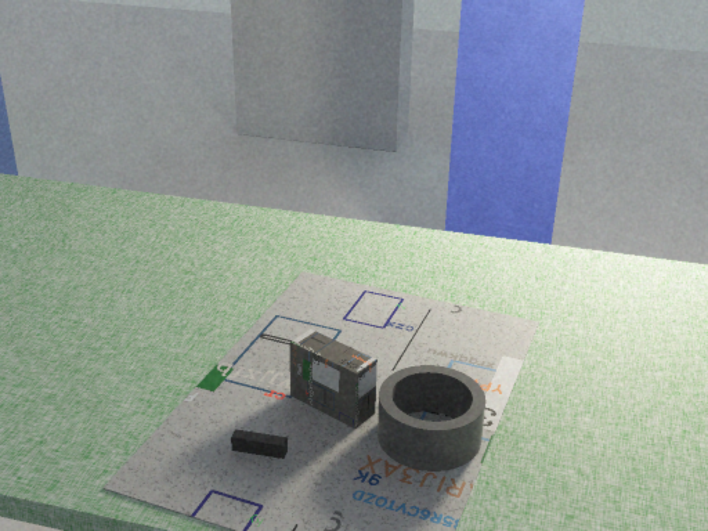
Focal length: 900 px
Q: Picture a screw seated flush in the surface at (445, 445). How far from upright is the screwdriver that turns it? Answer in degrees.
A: ~90 degrees
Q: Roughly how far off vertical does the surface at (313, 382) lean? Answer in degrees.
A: ~0 degrees
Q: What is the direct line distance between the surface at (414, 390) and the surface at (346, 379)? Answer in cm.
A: ~7.5 cm
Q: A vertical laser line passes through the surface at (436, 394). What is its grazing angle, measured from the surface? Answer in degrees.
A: ~0 degrees
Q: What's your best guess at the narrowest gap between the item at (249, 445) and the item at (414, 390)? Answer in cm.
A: ~8.7 cm
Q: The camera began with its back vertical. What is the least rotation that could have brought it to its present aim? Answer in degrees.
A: ~29 degrees
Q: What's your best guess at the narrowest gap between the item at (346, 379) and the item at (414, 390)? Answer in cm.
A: ~1.1 cm
